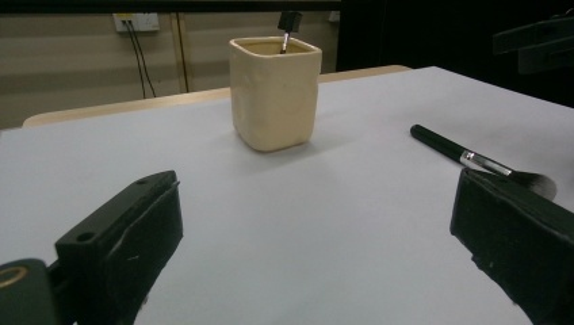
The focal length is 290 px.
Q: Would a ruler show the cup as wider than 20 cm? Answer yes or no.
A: No
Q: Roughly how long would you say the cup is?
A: 13.5 cm
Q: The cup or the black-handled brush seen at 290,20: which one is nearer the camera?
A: The cup
